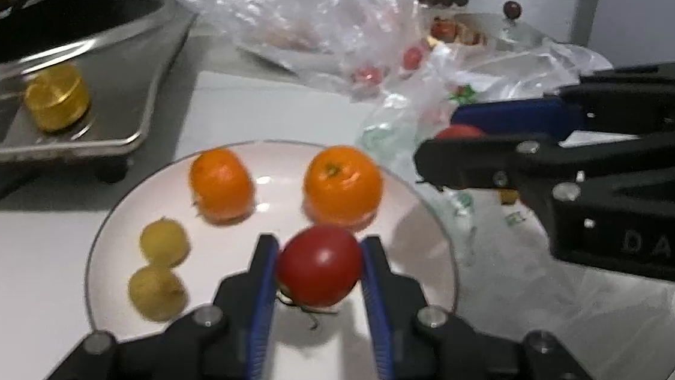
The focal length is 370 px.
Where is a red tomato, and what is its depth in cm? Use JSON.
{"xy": [319, 272], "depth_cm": 10.3}
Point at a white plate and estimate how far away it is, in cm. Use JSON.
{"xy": [327, 366], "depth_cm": 13.9}
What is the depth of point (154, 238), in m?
0.168
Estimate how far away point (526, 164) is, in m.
0.090
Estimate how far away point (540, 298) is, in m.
0.170
